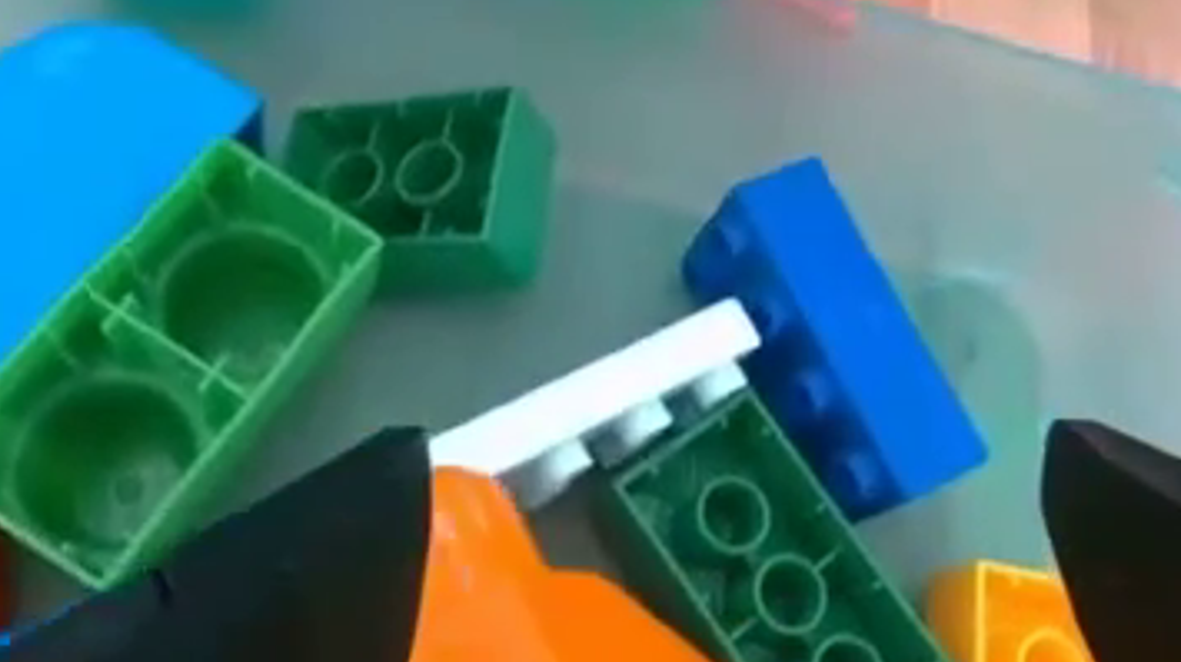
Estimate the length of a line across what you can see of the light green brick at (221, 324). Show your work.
Actual size ≈ 6.3 cm
Endpoints: (21, 537), (334, 206)
Size in pixels = √((334 − 21)² + (537 − 206)²) = 456 px
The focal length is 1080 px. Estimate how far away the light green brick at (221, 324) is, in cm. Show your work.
Depth = focal length × actual size ÷ size in pixels = 1080 × 6.3 ÷ 456 = 14.9 cm
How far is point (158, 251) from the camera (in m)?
0.16
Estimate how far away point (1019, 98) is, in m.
0.19
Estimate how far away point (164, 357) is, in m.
0.16
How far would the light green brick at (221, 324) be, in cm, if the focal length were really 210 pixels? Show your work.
Depth = focal length × actual size ÷ size in pixels = 210 × 6.3 ÷ 456 = 2.9 cm
